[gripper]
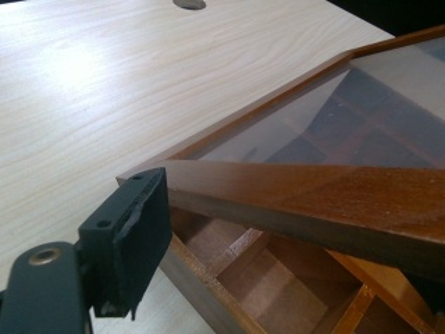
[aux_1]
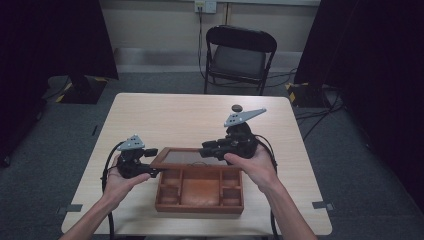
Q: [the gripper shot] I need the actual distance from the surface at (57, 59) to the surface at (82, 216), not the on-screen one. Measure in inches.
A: 7.7in
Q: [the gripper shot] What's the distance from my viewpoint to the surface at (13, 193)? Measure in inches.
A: 8.7in
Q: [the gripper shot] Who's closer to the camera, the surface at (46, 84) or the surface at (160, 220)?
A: the surface at (160, 220)
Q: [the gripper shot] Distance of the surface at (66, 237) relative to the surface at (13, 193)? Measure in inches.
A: 2.1in
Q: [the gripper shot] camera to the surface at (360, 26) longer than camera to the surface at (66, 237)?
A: yes
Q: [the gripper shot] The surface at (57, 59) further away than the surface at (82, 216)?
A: yes
